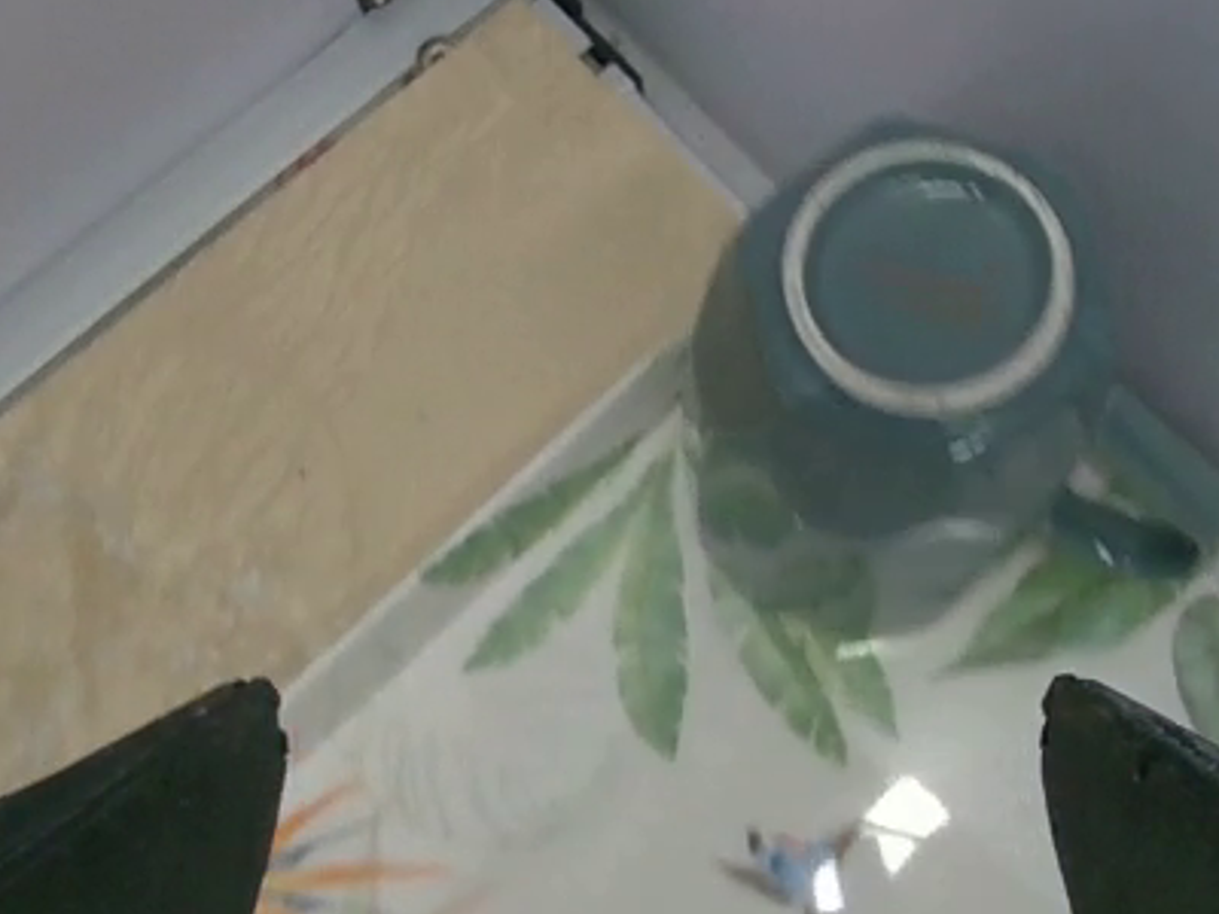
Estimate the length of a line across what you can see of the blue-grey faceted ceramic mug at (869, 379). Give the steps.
True span ≈ 7.6 cm
Opposite edges: (690, 412), (1107, 336)
Apparent span = √((1107 - 690)² + (412 - 336)²) = 424 px
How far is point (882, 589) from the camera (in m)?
0.277
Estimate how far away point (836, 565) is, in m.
0.263
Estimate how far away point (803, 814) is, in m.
0.308
